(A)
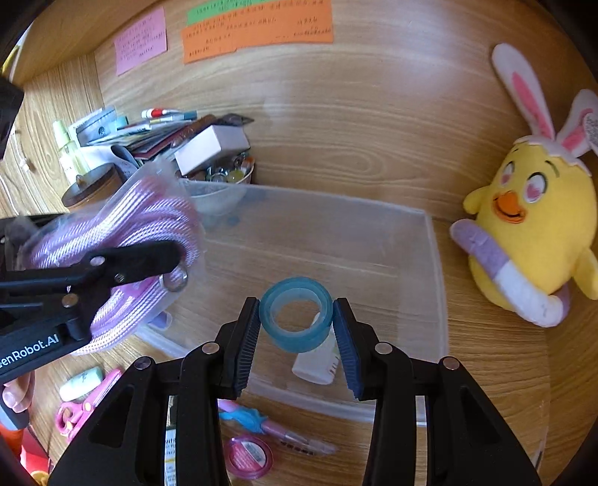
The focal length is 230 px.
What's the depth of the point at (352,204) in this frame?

About 7.4 inches

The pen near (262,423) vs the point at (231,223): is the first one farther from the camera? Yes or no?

No

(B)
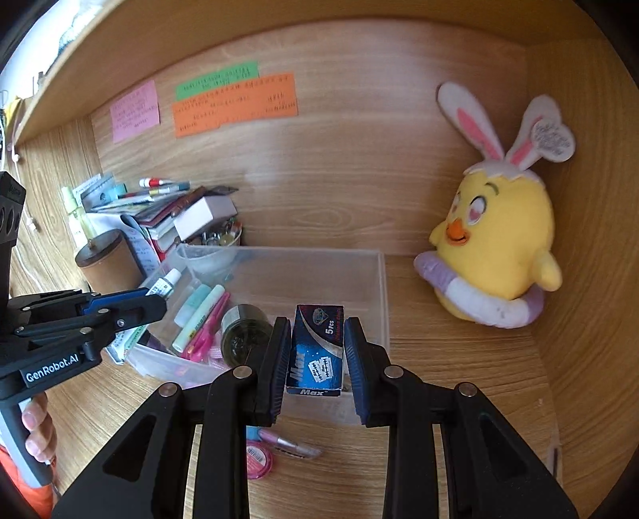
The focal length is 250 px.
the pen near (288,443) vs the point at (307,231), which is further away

The point at (307,231)

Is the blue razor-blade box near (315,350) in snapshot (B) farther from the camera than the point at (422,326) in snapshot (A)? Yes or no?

No

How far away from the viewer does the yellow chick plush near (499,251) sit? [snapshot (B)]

About 6.8 inches

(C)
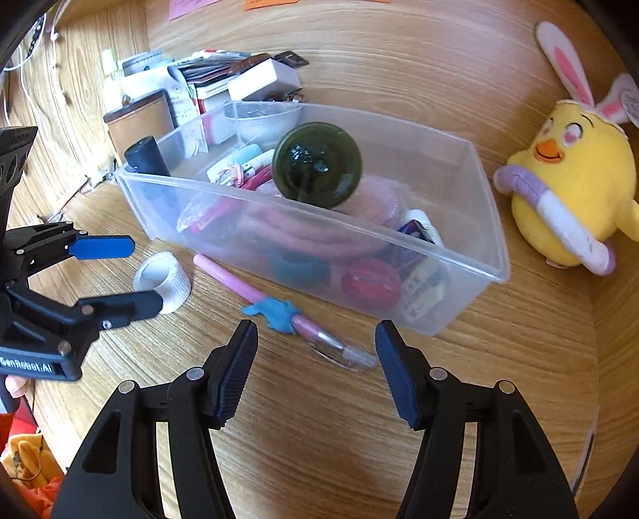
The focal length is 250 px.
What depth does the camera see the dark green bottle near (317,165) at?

About 4.0 inches

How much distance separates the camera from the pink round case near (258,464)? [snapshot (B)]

About 5.6 inches

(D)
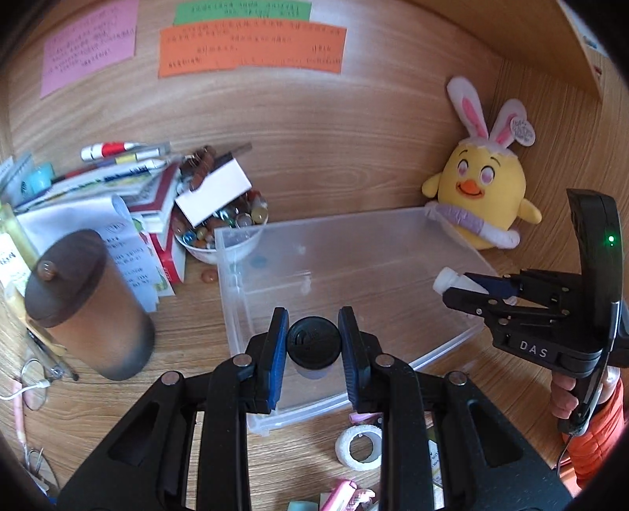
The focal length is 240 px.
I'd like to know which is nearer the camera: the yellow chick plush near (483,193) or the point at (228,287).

The point at (228,287)

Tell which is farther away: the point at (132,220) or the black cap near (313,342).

The point at (132,220)

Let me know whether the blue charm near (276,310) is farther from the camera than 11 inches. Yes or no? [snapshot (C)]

No

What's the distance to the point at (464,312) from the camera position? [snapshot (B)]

About 7.4 inches

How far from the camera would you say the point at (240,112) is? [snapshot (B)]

About 11.3 inches

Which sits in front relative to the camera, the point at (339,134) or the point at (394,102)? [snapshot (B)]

The point at (394,102)

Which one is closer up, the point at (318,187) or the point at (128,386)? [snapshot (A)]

The point at (128,386)

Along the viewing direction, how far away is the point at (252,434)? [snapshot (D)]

About 5.8 inches

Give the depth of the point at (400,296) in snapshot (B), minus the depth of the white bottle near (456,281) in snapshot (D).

4.6 inches

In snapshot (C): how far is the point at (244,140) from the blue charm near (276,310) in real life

About 8.9 inches

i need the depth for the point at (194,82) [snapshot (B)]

About 10.2 inches

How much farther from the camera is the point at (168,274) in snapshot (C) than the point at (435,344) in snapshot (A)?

1.9 inches

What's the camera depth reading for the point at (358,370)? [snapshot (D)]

About 2.8 inches

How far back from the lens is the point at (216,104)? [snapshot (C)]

About 10.4 inches

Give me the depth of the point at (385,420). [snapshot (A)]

About 1.8 inches

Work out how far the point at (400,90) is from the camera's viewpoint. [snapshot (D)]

About 10.4 inches

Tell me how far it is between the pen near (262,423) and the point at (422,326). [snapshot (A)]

About 5.2 inches

